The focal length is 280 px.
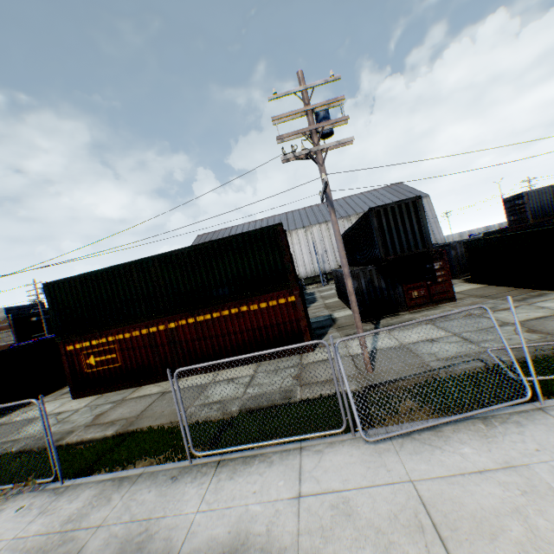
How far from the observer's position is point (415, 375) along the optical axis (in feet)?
26.4

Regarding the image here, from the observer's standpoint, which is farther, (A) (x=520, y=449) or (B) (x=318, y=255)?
(B) (x=318, y=255)

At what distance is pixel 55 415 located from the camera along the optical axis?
39.9 feet

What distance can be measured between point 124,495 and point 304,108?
11.1 meters

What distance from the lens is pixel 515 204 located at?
86.6 ft

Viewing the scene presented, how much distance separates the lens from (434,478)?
445 cm

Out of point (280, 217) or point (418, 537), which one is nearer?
point (418, 537)

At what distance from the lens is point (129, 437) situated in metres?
8.38

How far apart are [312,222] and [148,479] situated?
165 feet

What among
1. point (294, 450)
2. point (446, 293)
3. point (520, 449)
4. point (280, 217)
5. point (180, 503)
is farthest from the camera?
point (280, 217)

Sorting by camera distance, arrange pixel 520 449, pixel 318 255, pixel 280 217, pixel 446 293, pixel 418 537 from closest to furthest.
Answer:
pixel 418 537 < pixel 520 449 < pixel 446 293 < pixel 318 255 < pixel 280 217

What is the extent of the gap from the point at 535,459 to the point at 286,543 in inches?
160

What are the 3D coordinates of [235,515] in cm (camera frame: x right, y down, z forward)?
(-69, 399, 464)

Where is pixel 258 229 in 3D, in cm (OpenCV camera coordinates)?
(-84, -214, 1255)

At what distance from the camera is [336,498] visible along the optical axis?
14.8 ft

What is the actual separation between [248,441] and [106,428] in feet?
19.1

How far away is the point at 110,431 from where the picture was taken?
9.12 metres

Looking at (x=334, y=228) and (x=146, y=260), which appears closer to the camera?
(x=334, y=228)

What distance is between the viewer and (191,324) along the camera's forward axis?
43.0 ft

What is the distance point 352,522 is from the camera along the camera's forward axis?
403 cm

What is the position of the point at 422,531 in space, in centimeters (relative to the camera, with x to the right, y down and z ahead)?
(194, 338, 368)

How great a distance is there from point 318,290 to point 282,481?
3741 centimetres

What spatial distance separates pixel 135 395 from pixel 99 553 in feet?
28.0
